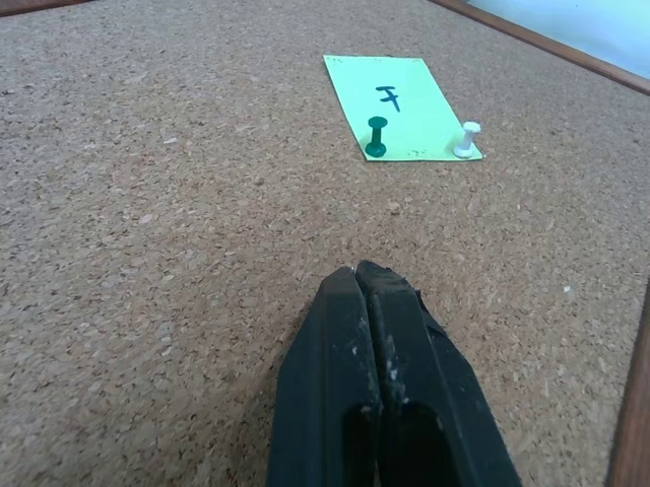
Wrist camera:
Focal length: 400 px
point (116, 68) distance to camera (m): 0.154
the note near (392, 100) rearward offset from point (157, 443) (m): 0.096
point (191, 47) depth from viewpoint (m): 0.174
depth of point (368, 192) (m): 0.132
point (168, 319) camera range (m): 0.093
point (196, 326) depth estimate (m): 0.093
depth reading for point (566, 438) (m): 0.090
